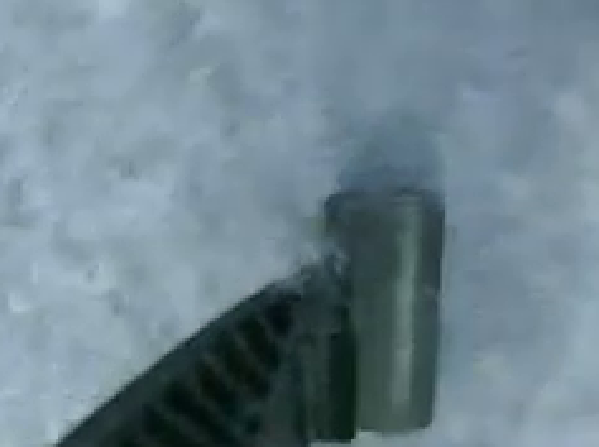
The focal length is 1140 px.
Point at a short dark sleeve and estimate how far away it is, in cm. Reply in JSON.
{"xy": [385, 311], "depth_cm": 16.5}
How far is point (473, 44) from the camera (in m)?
0.18
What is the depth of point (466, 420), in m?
0.18
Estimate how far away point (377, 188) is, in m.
0.18
